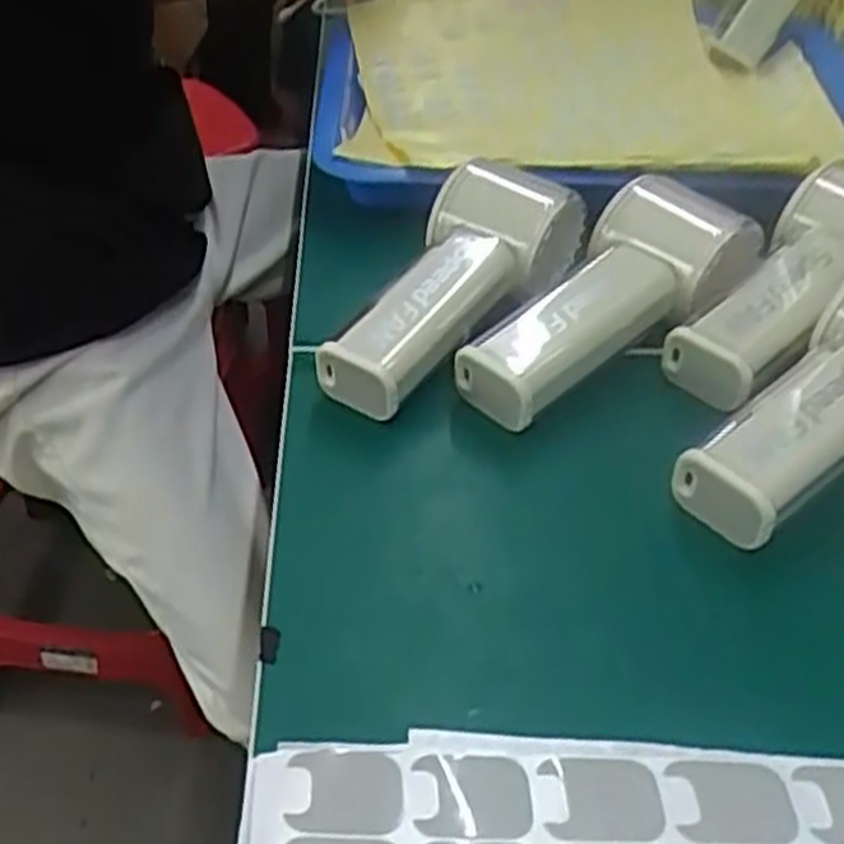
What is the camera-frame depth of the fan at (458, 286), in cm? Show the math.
Edges: (542, 177), (362, 414)
True size across the line of sight ~ 13.3 cm
Size in the image = sqrt((542 - 362)**2 + (414 - 177)**2) = 298 px
Focal length ~ 1000 px
Distance = focal length * true size / size in the image = 1000 * 13.3 / 298 = 44.6 cm
